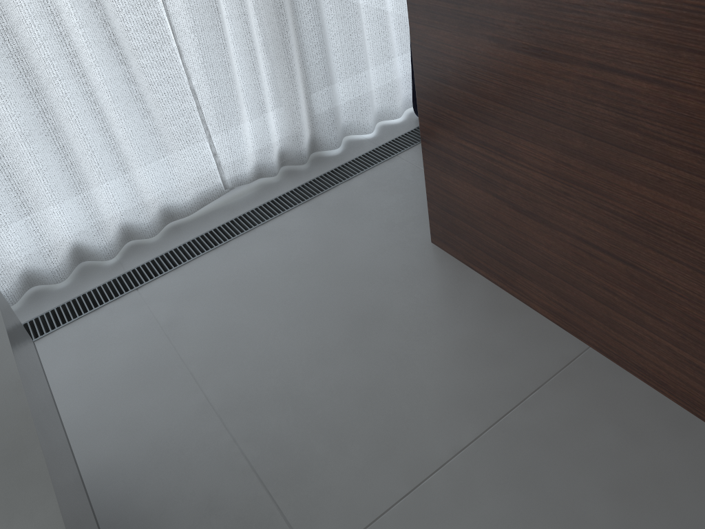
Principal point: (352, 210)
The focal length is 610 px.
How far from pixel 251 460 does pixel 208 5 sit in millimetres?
1329

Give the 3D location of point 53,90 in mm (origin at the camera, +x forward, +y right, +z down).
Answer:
(1776, -874, -349)

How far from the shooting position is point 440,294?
1.69 metres

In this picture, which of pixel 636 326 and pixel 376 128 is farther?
pixel 376 128

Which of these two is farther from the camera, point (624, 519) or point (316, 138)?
point (316, 138)

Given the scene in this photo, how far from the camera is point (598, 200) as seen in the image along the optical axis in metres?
1.23

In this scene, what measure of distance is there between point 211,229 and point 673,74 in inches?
60.9

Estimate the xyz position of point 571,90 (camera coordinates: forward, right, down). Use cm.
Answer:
(117, 42, -23)

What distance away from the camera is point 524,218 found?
1.46 metres

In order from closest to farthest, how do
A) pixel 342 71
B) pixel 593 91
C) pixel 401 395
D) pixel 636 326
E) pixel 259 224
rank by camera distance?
pixel 593 91
pixel 636 326
pixel 401 395
pixel 259 224
pixel 342 71

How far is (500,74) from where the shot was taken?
1307 mm

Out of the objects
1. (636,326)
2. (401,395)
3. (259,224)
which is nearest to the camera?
(636,326)

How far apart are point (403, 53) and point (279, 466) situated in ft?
5.57

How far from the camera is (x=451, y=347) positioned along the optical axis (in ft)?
5.03

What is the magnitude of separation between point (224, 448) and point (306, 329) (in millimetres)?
384

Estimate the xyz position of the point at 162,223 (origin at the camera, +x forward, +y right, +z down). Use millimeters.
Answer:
(2145, -671, 47)

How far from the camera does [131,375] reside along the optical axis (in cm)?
162

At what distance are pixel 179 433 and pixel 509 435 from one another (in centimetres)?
76

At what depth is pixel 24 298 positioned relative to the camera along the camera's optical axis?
6.46 ft

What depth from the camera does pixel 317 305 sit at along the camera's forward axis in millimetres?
1731

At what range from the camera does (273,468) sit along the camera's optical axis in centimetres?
133

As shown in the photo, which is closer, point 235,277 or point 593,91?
point 593,91

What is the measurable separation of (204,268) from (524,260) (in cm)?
100
